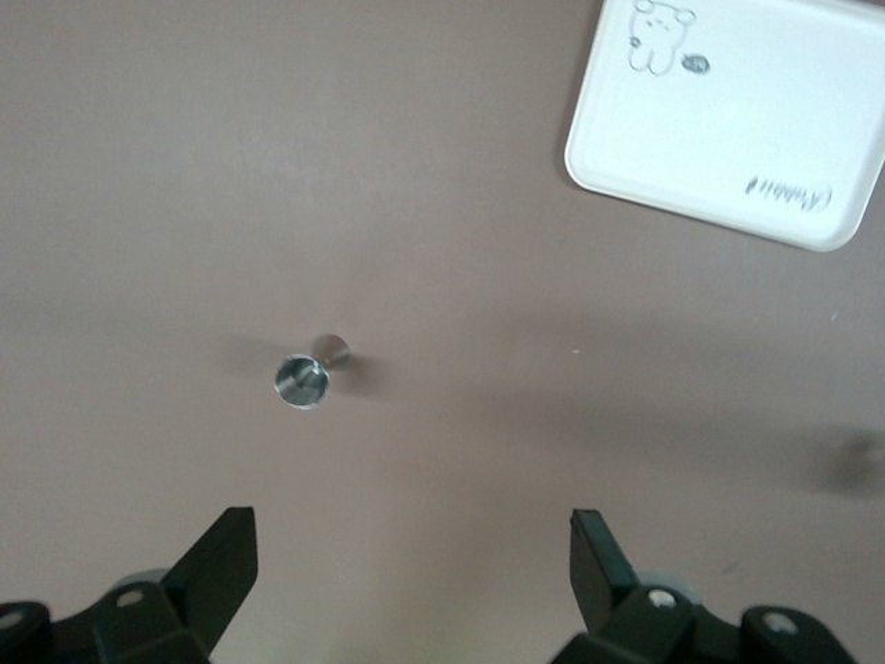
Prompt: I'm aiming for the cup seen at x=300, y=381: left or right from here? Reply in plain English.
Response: The cup seen at x=300, y=381 lies to the gripper's left.

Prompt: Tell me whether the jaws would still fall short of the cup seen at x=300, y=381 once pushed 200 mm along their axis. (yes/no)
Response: Yes.

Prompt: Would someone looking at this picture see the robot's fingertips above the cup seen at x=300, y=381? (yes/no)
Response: No.

